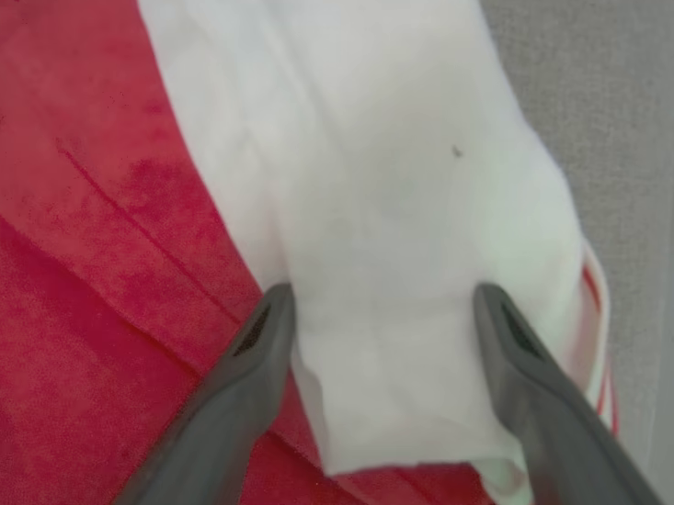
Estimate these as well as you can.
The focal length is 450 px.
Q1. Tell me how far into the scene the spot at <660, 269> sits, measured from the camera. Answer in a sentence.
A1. The depth is 0.176 m.

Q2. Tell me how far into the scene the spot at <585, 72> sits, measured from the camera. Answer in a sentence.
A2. The depth is 0.166 m.

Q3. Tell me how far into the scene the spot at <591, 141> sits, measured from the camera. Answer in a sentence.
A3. The depth is 0.167 m.

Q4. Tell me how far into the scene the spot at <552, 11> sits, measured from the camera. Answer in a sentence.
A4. The depth is 0.162 m.

